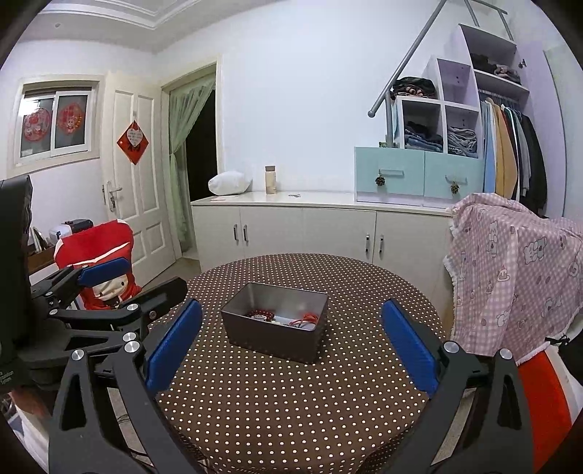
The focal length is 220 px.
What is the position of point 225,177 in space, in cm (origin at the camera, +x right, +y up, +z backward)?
(-47.4, 43.5, -154.2)

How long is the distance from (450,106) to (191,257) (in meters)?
2.708

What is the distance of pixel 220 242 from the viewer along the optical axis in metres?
1.380

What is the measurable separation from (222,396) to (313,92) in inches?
65.00

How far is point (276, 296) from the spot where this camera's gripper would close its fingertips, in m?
0.252

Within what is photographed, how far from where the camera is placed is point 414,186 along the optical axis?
39.41 inches

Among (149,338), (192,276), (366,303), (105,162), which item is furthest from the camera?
(192,276)

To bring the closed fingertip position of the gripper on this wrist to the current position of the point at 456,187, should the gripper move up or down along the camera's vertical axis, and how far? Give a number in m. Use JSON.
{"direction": "up", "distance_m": 0.290}

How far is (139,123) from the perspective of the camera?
1547 millimetres

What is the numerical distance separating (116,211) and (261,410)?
1.906 m

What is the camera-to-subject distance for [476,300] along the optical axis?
65.5cm

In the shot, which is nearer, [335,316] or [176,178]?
[335,316]

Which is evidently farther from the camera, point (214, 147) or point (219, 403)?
point (214, 147)

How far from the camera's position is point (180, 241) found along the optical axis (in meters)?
2.403

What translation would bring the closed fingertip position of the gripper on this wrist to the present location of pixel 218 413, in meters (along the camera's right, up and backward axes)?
(-0.087, -0.172, -0.068)

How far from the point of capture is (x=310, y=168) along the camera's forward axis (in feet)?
4.940

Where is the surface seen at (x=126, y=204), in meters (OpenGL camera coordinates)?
(-1.423, 0.290, -1.549)

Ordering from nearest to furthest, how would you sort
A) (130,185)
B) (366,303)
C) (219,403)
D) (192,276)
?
(219,403) < (366,303) < (130,185) < (192,276)

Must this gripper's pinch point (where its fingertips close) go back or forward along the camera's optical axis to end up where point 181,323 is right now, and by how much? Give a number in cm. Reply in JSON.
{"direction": "back", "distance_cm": 4.4}

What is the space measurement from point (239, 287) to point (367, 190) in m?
0.863

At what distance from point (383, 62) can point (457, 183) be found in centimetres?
94.5

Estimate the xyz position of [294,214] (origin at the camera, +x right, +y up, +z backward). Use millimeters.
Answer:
(19, 119, -1164)

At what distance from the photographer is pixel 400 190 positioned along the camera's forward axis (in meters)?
1.035

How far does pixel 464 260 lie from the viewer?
2.723 ft

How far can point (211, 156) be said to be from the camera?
85.93 inches

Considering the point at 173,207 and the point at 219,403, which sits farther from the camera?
the point at 173,207

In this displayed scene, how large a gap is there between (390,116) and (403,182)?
359 millimetres
